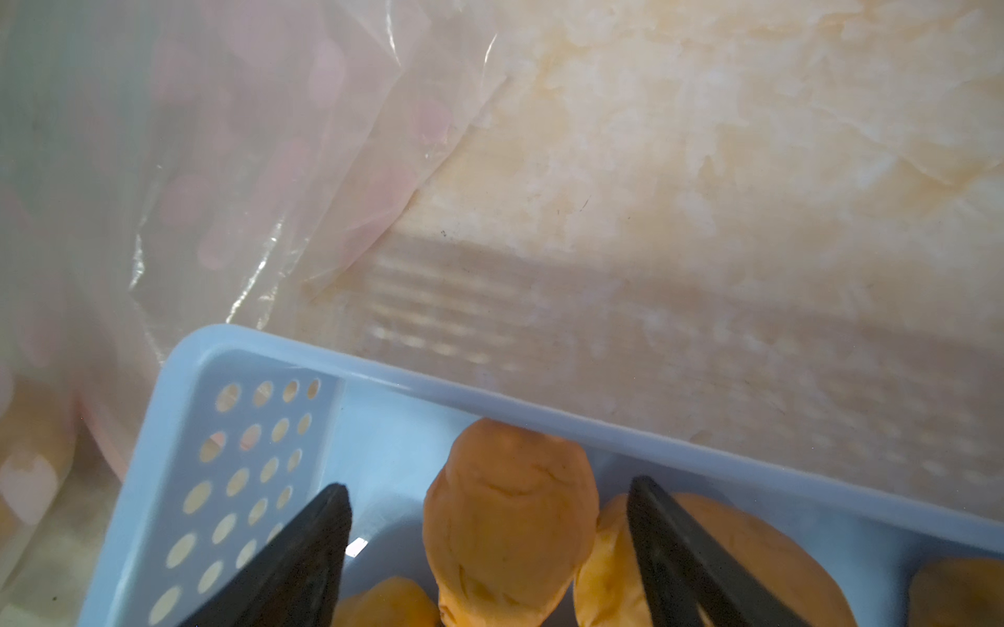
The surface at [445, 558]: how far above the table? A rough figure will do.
6 centimeters
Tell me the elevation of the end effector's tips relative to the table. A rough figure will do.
7 centimeters
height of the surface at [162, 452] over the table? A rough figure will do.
8 centimeters
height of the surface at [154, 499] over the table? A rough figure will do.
8 centimeters
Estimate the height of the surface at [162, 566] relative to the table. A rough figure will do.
7 centimeters
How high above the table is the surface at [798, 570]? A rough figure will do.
4 centimeters
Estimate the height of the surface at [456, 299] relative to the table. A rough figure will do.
0 centimeters
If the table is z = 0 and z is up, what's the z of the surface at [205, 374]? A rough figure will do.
8 centimeters
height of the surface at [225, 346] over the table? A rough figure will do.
8 centimeters
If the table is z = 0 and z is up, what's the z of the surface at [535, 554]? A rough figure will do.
6 centimeters
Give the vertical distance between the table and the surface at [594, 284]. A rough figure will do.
0 centimeters
